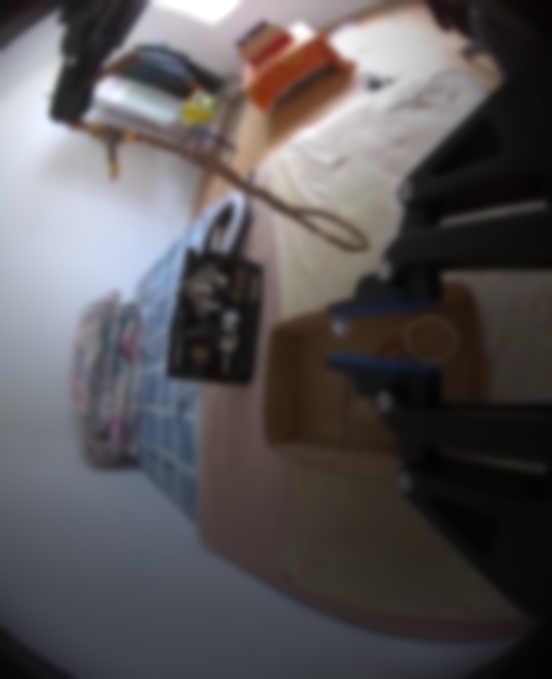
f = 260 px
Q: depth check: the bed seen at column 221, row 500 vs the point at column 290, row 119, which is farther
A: The point at column 290, row 119.
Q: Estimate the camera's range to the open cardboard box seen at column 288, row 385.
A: 14.1 in.
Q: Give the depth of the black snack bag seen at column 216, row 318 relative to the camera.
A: 17.7 in.
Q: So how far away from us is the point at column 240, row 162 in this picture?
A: 58.5 in.
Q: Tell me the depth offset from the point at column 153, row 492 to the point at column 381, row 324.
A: -17.3 in.
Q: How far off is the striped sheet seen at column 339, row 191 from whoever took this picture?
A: 15.0 in.
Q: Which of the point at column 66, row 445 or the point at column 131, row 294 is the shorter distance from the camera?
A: The point at column 66, row 445.
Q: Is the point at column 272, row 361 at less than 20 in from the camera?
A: Yes.
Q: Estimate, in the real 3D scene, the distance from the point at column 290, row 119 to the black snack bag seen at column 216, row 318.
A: 57.6 in.
